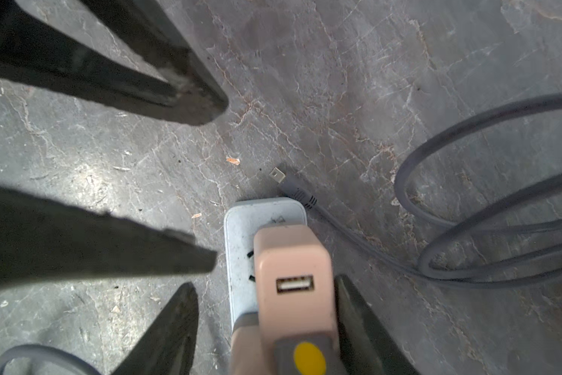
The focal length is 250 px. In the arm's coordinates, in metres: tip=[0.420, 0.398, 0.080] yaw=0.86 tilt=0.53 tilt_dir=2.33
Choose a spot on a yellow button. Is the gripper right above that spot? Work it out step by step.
Yellow button: at (310, 360)
Going straight down, the gripper lands at: (261, 303)
Error right in the image ≈ 0.014 m
Error up in the image ≈ -0.007 m
Image right, in the arm's axes = (cos(yaw), sin(yaw)) = (cos(0.86), sin(0.86)) = (0.652, 0.758)
Image up, in the arm's axes = (-sin(yaw), cos(yaw)) = (-0.758, 0.652)
Move = error right * image right + error up * image up = 0.014 * (0.652, 0.758) + (-0.007) * (-0.758, 0.652) = (0.014, 0.006) m
Target = tip + move = (0.420, 0.398) + (0.014, 0.006) = (0.434, 0.404) m
Distance to move = sqrt(0.014^2 + 0.006^2) = 0.015 m
Lined up (within 0.02 m)? 0.015 < 0.02, so yes
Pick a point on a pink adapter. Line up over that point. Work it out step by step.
Pink adapter: at (290, 253)
Going straight down, the gripper lands at: (261, 303)
Error right in the image ≈ 0.009 m
Error up in the image ≈ 0.020 m
Image right, in the arm's axes = (cos(yaw), sin(yaw)) = (cos(0.86), sin(0.86)) = (0.652, 0.758)
Image up, in the arm's axes = (-sin(yaw), cos(yaw)) = (-0.758, 0.652)
Move = error right * image right + error up * image up = 0.009 * (0.652, 0.758) + 0.020 * (-0.758, 0.652) = (-0.009, 0.020) m
Target = tip + move = (0.420, 0.398) + (-0.009, 0.020) = (0.411, 0.418) m
Distance to move = sqrt((-0.009)^2 + 0.020^2) = 0.022 m
Lined up to begin with (within 0.02 m)? 0.022 >= 0.02, so no
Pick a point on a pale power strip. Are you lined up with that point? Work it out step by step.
Pale power strip: at (243, 229)
Going straight down, the gripper lands at: (261, 303)
Error right in the image ≈ -0.008 m
Error up in the image ≈ 0.020 m
Image right, in the arm's axes = (cos(yaw), sin(yaw)) = (cos(0.86), sin(0.86)) = (0.652, 0.758)
Image up, in the arm's axes = (-sin(yaw), cos(yaw)) = (-0.758, 0.652)
Move = error right * image right + error up * image up = -0.008 * (0.652, 0.758) + 0.020 * (-0.758, 0.652) = (-0.020, 0.007) m
Target = tip + move = (0.420, 0.398) + (-0.020, 0.007) = (0.400, 0.405) m
Distance to move = sqrt((-0.020)^2 + 0.007^2) = 0.021 m
Lined up (within 0.02 m)? 0.021 >= 0.02, so no
